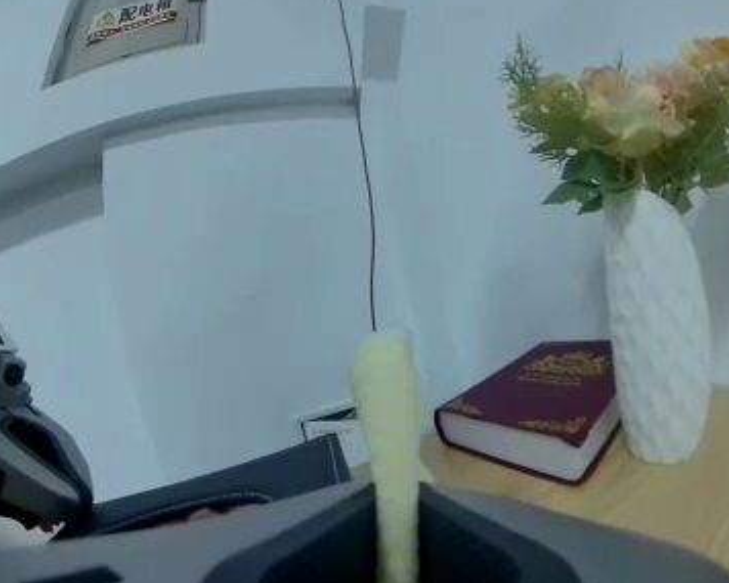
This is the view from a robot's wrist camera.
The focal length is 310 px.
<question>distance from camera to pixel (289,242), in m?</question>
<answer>~0.743 m</answer>
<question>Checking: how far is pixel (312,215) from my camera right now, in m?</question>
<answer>~0.763 m</answer>
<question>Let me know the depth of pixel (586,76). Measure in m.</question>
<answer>~0.173 m</answer>
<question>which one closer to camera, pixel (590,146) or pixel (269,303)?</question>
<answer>pixel (590,146)</answer>
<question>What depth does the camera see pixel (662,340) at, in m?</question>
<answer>~0.142 m</answer>
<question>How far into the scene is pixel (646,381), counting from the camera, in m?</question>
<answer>~0.153 m</answer>
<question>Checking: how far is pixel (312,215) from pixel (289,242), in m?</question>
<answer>~0.087 m</answer>
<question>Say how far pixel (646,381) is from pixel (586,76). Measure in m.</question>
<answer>~0.225 m</answer>
